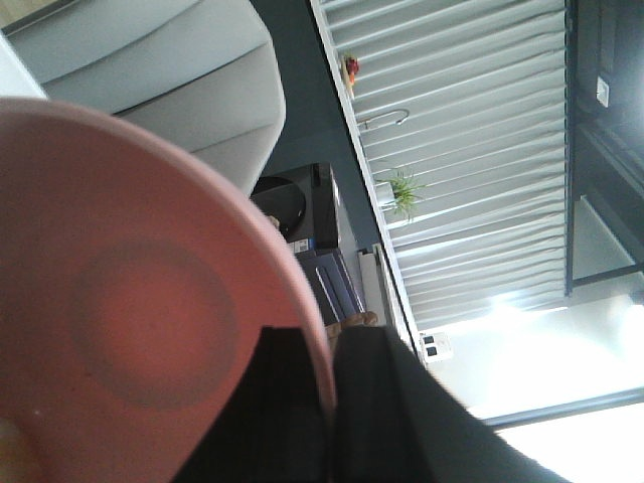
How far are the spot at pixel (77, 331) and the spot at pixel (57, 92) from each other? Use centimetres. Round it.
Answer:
93 centimetres
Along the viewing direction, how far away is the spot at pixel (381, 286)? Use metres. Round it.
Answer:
2.45 metres
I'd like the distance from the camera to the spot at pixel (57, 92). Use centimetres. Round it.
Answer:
94 centimetres
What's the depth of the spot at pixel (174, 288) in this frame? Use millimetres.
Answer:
153 millimetres
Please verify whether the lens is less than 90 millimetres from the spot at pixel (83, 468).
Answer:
No
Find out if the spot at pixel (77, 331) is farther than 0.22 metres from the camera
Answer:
No
